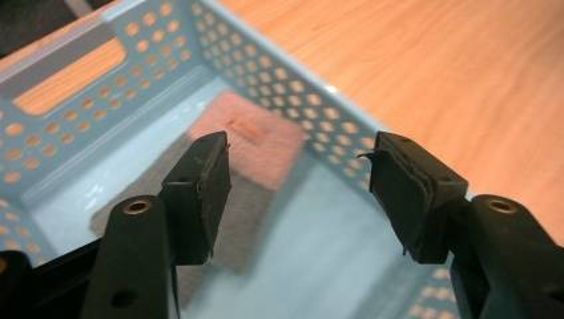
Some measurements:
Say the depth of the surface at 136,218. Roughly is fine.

7 cm

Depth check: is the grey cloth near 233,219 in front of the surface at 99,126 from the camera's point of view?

yes

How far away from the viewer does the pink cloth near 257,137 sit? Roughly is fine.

21 cm

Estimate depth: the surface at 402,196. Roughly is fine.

9 cm

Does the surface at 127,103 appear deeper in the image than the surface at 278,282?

yes

